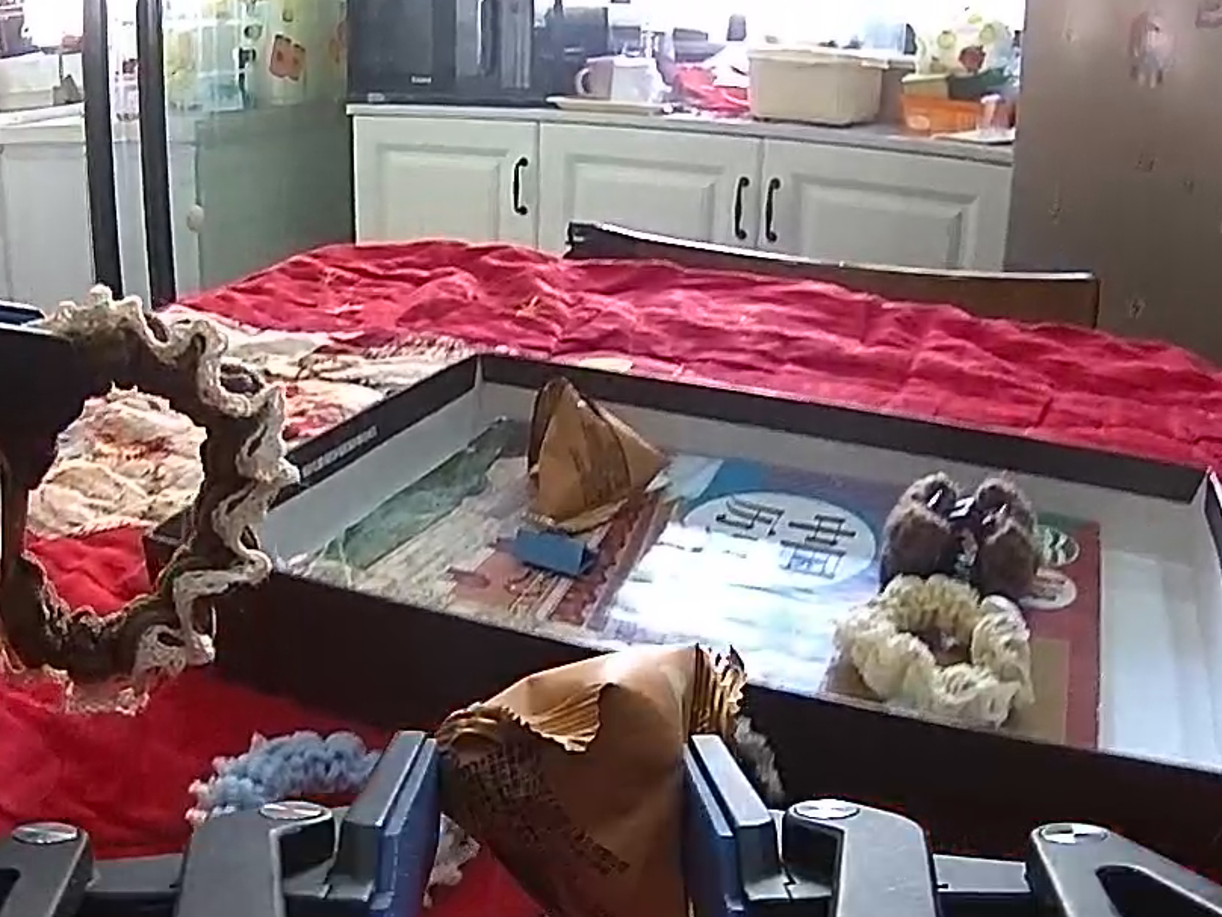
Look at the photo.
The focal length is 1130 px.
The physical width of the brown paper packet at (x=587, y=459) comes out to 4.3 cm.
Comparing how far the box at (x=369, y=665) and the brown paper packet at (x=587, y=459) are from the camera, the farther is the brown paper packet.
